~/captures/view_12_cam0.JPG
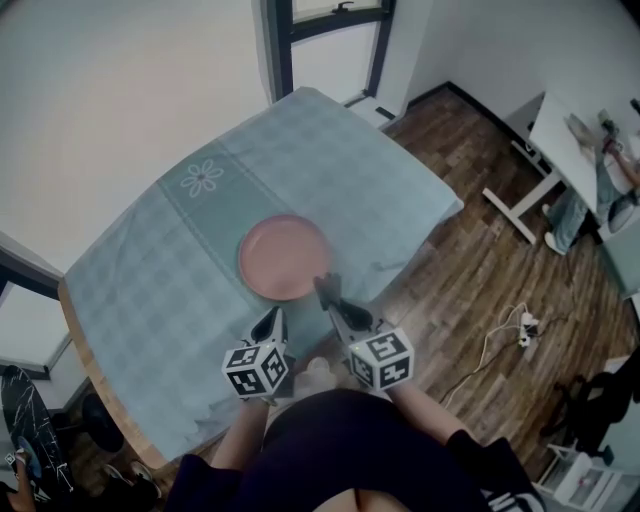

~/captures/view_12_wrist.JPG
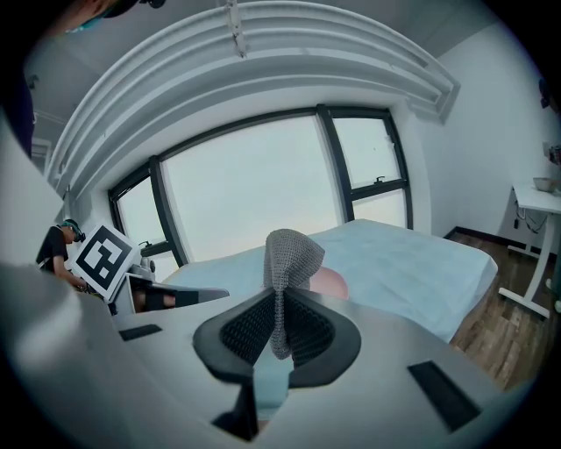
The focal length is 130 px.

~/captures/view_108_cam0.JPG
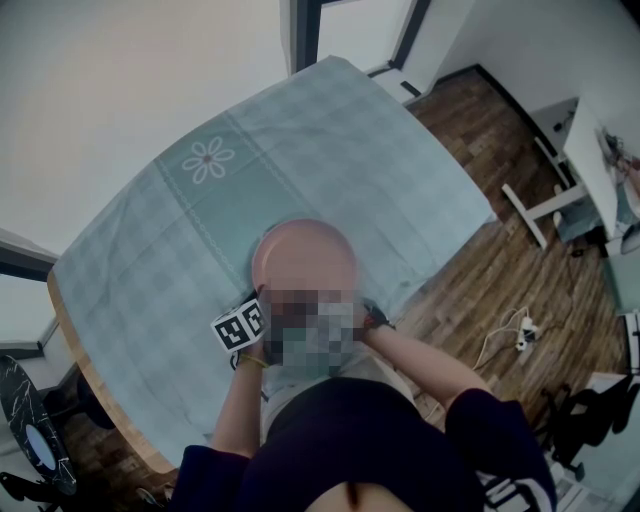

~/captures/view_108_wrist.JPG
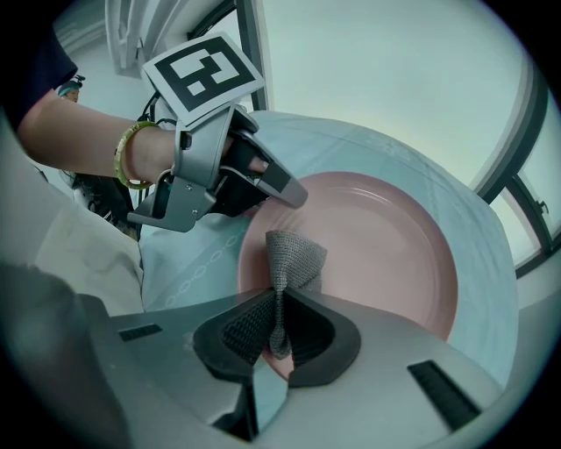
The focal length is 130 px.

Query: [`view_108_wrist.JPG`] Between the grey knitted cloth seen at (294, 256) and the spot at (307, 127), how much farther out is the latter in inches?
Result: 10.8 inches.
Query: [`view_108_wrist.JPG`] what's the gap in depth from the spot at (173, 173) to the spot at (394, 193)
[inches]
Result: 3.4 inches.
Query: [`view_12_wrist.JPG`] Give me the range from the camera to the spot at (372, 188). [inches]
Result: 43.4 inches.
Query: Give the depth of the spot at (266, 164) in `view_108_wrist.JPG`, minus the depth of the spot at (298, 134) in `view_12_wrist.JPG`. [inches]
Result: -37.6 inches.
